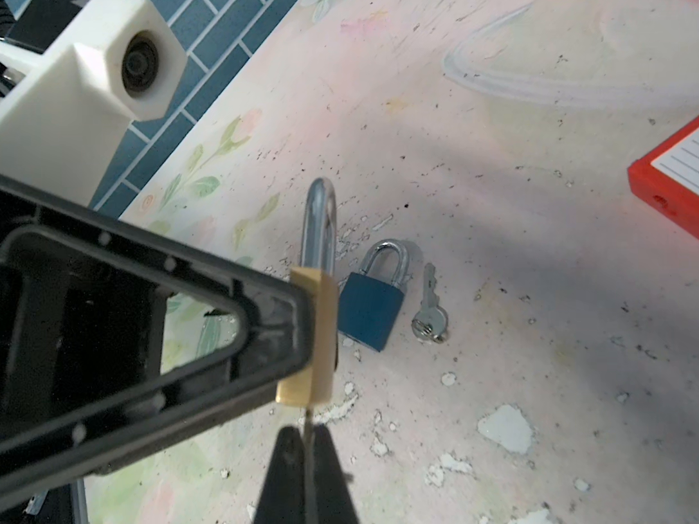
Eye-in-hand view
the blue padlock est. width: 35 mm.
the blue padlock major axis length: 66 mm.
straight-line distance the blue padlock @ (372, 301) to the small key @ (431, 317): 34 mm.
